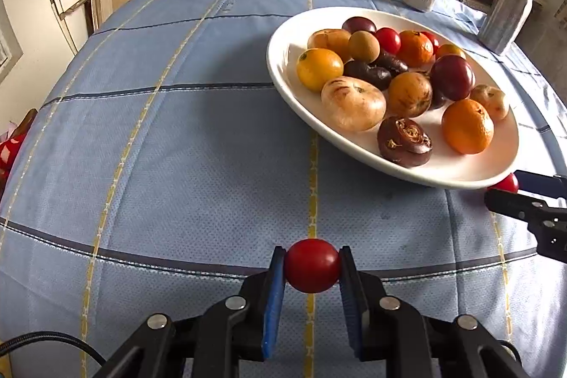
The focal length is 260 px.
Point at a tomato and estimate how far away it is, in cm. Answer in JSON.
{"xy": [311, 260], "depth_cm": 10.7}
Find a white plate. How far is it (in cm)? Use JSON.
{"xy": [446, 169], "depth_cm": 18.2}
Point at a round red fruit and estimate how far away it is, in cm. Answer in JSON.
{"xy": [509, 184], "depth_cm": 16.8}
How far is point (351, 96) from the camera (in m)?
0.160
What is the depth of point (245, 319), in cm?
7.4
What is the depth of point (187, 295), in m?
0.133
